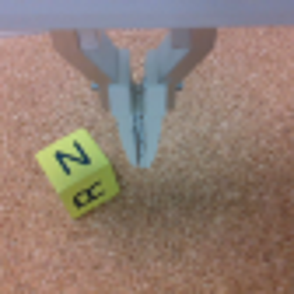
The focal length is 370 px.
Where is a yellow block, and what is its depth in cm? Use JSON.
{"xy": [78, 169], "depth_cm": 21.1}
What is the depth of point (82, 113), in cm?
28.4
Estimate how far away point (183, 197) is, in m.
0.23
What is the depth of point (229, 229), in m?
0.22
